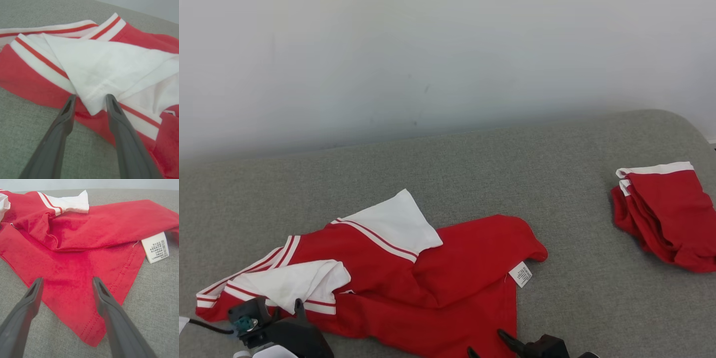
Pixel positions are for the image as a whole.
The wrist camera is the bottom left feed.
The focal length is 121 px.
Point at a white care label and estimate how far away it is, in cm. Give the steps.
Pixel: (156, 246)
Opposite edges: (145, 252), (167, 243)
Size in pixels = √((167 - 145)² + (252 - 243)²) = 24 px
Physical size ≈ 2.7 cm
Depth = focal length · physical size / size in pixels = 121 · 2.7 / 24 = 13.6 cm
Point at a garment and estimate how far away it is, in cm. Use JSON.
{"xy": [74, 246], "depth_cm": 16.1}
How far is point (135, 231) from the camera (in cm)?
15.1
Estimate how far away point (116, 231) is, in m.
0.16
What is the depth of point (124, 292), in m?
0.13
